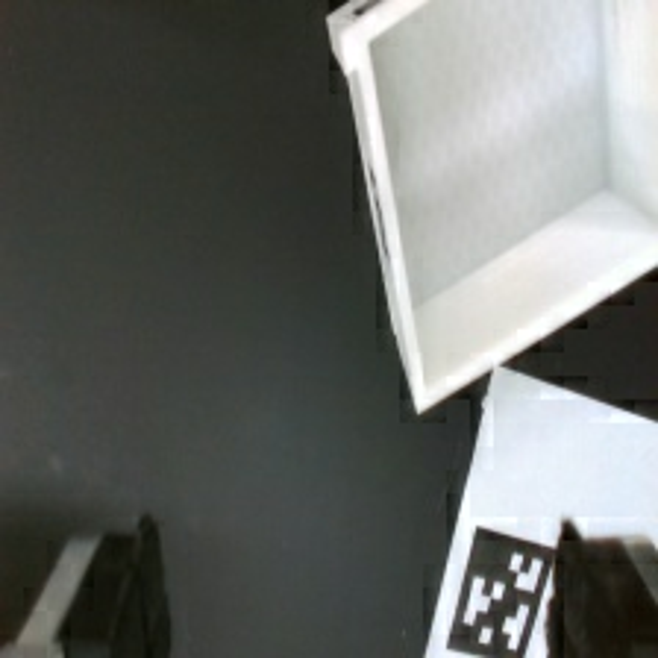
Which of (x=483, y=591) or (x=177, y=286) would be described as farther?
(x=483, y=591)

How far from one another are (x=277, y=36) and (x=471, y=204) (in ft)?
0.301

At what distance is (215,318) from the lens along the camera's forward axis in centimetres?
20.4

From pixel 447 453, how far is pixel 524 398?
40mm

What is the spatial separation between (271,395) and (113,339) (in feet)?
0.228

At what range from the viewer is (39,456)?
0.210m

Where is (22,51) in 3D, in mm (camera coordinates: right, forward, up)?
(-116, 173, 57)

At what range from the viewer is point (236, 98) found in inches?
7.29

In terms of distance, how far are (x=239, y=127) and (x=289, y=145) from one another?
0.020m

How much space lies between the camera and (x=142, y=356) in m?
0.205

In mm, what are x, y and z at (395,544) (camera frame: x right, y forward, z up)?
(32, 242, -65)

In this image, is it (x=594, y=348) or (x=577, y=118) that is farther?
(x=594, y=348)

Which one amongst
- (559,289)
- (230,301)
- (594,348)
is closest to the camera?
(559,289)

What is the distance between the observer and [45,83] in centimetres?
17.6

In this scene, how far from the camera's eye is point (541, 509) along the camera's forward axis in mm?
247

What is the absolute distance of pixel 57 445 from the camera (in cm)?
20.9

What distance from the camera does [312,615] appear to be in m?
0.247

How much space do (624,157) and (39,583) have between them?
0.938ft

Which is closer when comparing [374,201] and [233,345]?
[374,201]

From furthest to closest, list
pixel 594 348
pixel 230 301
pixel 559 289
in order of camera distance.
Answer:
1. pixel 594 348
2. pixel 230 301
3. pixel 559 289

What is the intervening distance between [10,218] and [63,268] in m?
0.022

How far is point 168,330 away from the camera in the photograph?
20.3 centimetres

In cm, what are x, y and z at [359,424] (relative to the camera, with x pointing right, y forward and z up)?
(1.3, 22.4, -2.7)
